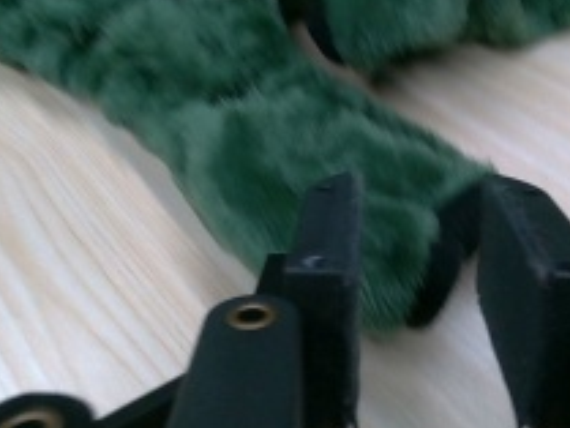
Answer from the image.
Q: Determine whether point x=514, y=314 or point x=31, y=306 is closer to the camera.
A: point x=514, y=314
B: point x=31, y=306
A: A
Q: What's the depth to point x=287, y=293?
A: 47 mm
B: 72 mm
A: B
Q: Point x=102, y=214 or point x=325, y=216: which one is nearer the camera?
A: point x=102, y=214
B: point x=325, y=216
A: B
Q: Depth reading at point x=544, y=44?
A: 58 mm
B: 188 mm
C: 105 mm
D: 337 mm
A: B
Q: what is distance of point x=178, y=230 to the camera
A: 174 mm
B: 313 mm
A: A
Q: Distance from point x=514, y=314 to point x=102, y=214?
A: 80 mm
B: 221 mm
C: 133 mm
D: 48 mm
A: C
